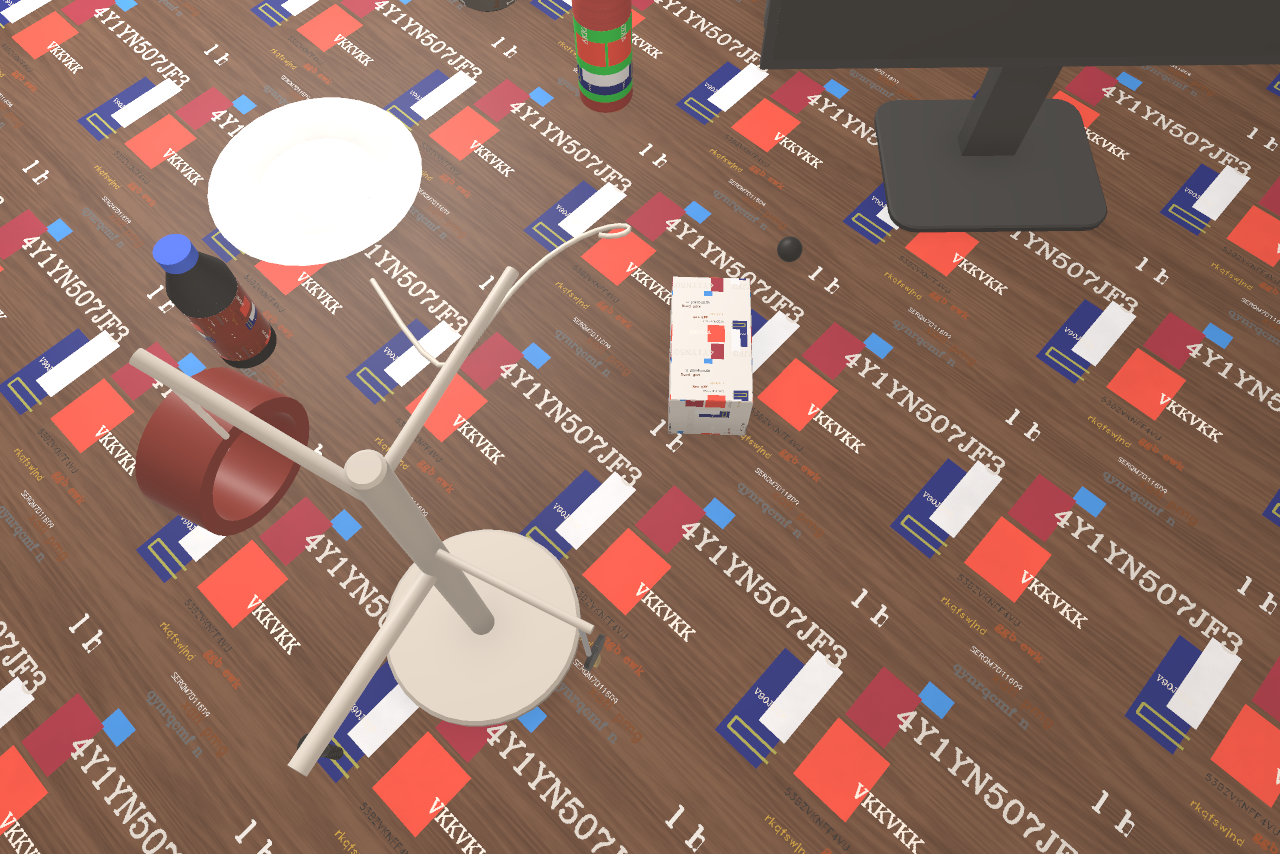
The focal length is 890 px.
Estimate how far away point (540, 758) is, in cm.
69.2
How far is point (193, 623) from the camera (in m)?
0.736
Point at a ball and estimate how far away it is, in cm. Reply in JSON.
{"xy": [789, 249], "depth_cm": 86.3}
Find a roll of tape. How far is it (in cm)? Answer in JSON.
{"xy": [198, 452], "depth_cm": 52.3}
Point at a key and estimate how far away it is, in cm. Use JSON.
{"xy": [595, 653], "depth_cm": 59.9}
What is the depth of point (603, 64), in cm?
90.4
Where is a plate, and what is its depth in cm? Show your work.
Location: (314, 181)
Edges: (209, 209), (419, 153)
Apparent size = √((419 − 209)² + (209 − 153)²) = 217 px
True size ≈ 21.6 cm
Distance = focal length × true size ÷ apparent size = 890 × 21.6 ÷ 217 = 88.6 cm
